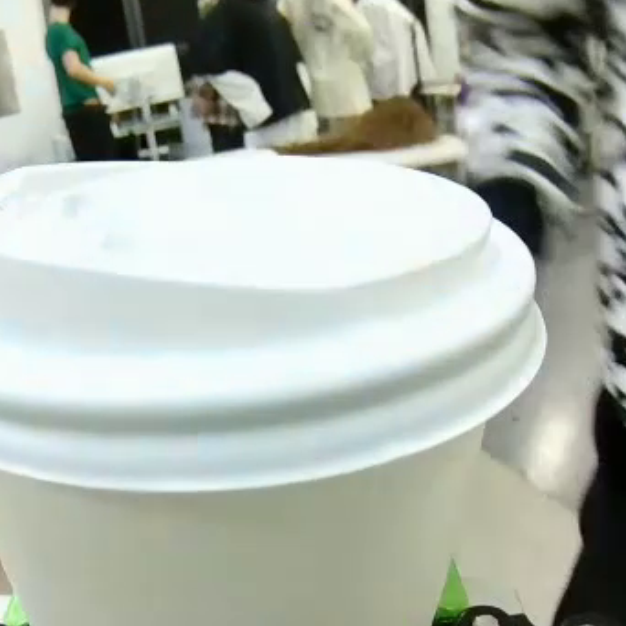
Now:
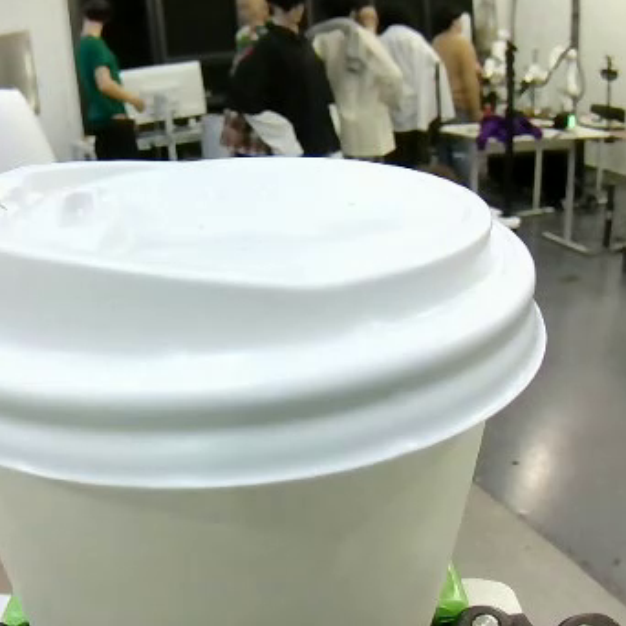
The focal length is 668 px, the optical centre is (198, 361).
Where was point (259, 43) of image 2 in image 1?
[219, 5]
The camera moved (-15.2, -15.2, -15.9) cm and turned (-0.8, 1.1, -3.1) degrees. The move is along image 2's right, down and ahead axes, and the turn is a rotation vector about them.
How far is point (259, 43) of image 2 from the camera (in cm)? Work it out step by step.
Same point in image 1: (219, 5)
Lens distortion: too large to triangulate
Depth by eye ≈ 275.0 cm
